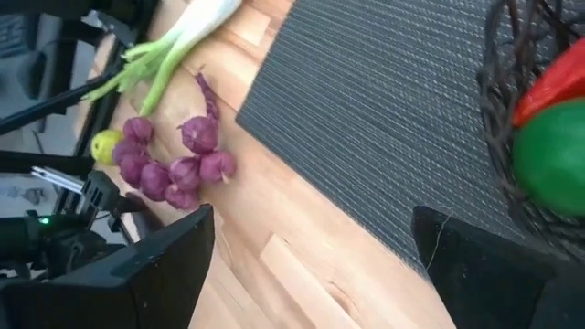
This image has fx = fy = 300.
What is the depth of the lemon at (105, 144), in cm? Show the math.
Actual size ≈ 6.5 cm
Opposite edges: (99, 163), (110, 130)
Size in the image = √((110 - 99)² + (163 - 130)²) = 35 px
Distance = focal length · actual size / size in the image = 300 · 6.5 / 35 = 55.7 cm
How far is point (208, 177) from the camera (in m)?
0.40
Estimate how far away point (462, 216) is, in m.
0.26
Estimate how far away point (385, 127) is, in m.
0.31
